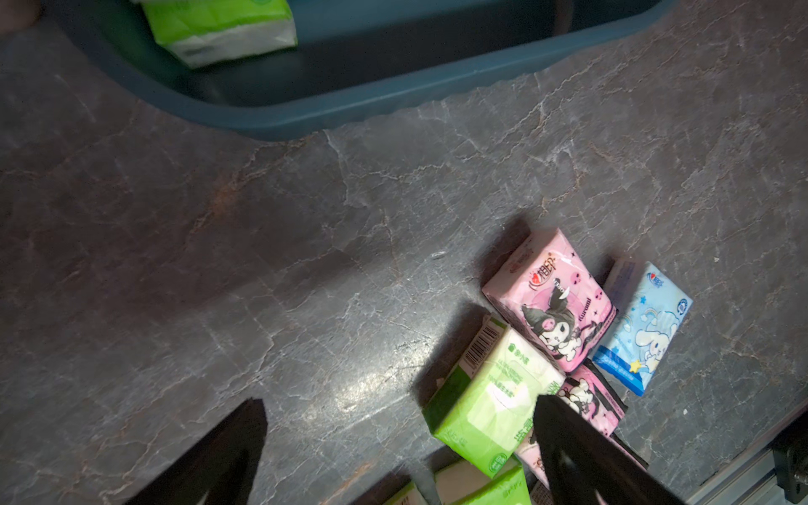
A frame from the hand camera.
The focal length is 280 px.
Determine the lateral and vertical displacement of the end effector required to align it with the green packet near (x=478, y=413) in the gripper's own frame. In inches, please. Right by 1.7 in and down by 2.4 in.
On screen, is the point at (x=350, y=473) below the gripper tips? Yes.
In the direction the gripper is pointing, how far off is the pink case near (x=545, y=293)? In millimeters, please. About 75 mm.
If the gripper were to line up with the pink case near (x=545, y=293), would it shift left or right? Right.
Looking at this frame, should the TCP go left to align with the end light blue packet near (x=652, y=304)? No.
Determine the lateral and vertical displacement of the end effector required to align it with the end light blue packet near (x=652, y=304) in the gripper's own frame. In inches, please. Right by 6.6 in and down by 1.0 in.
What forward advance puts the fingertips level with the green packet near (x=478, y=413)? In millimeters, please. About 42 mm.
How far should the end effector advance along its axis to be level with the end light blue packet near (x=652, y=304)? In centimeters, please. About 9.0 cm.
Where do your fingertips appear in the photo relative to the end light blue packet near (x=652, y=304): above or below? Below.
